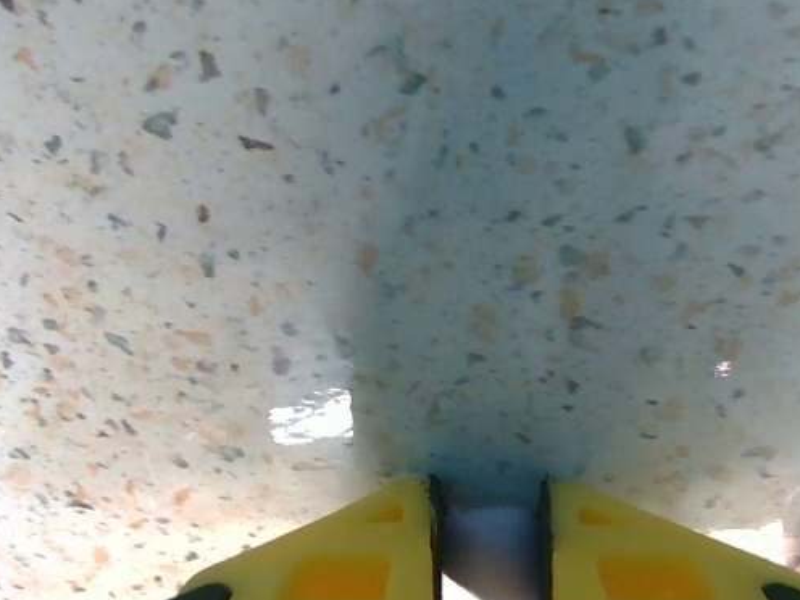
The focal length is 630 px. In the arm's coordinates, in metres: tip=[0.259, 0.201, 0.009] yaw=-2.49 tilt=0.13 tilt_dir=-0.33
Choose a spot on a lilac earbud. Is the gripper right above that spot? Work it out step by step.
Lilac earbud: pixel (491, 557)
Spot straight below the gripper: (493, 518)
Gap right in the picture ~ 0.000 m
Gap up in the picture ~ 0.001 m
Picture right, in the arm's axes = (cos(yaw), sin(yaw)) = (cos(-2.49), sin(-2.49)) = (-0.795, -0.606)
Picture up, in the arm's axes = (-sin(yaw), cos(yaw)) = (0.606, -0.795)
Move = gap right * picture right + gap up * picture up = 0.000 * (-0.795, -0.606) + 0.001 * (0.606, -0.795) = (0.001, -0.001) m
Target = tip + move = (0.259, 0.201) + (0.001, -0.001) = (0.260, 0.200) m
Distance to move = sqrt(0.001**2 + (-0.001)**2) = 0.001 m
Lined up (within 0.02 m)? 0.001 < 0.02, so yes
